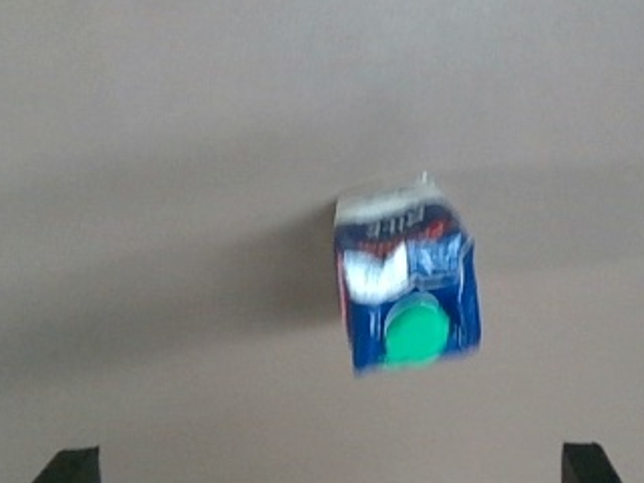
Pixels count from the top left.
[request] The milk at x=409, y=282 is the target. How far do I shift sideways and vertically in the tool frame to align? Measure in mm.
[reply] Move 26 mm right and 20 mm down.
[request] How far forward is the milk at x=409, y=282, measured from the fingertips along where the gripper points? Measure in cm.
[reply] Approximately 22.4 cm.
